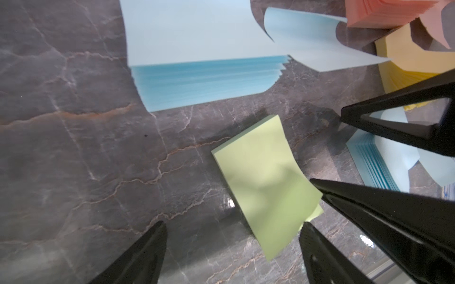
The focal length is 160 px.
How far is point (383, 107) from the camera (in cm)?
12.6
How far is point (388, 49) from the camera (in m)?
0.158
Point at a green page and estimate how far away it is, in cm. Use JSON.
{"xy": [277, 197], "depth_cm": 10.4}
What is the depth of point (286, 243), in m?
0.097
